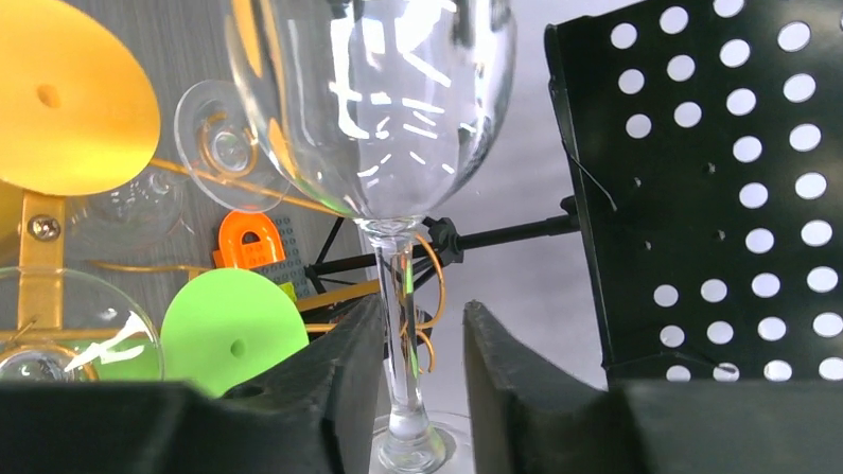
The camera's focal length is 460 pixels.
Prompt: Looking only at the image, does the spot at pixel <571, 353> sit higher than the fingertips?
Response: No.

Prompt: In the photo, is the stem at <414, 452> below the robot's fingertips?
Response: Yes.

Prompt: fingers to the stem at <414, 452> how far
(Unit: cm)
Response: The separation between the fingertips and the stem at <414, 452> measures 5.2 cm.

